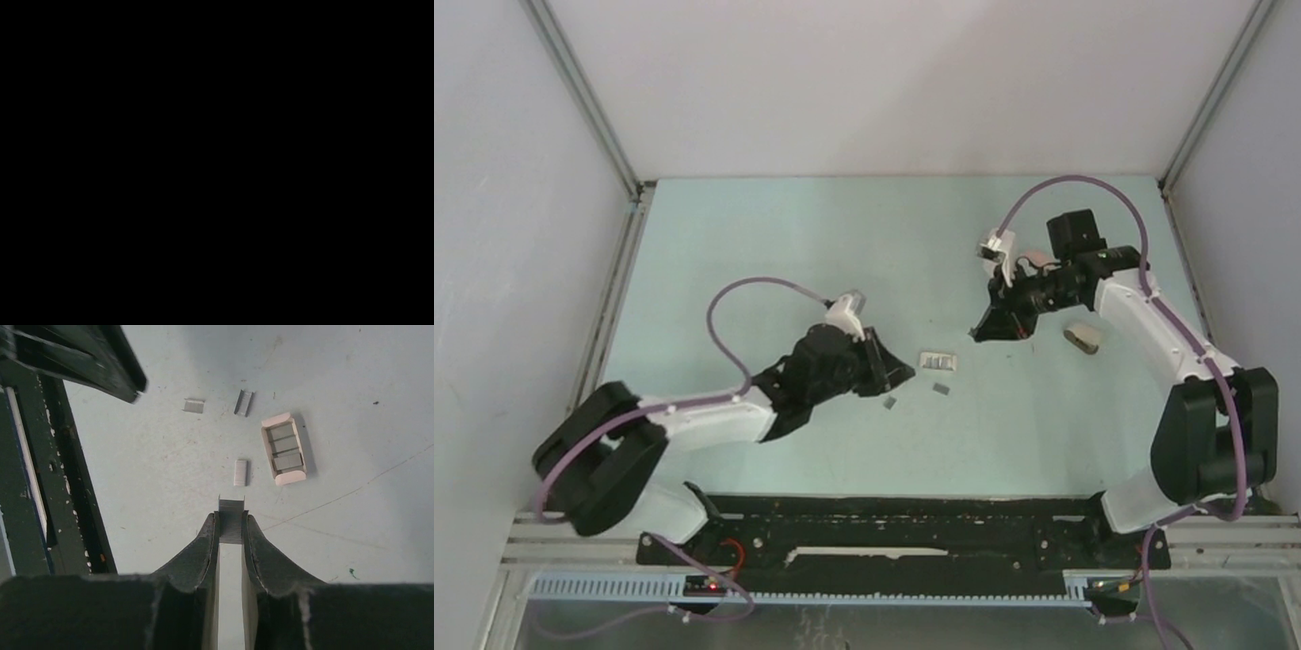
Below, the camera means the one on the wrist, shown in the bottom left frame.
### For this photo, is pixel (211, 553) or the black rail at (74, 529) closer to the camera?
pixel (211, 553)

### Where along the depth axis is pixel (246, 413), counting from the camera (centimetres)?
30.0

### Which sits closer to the camera, pixel (311, 477) or pixel (82, 485), in this frame?
pixel (311, 477)

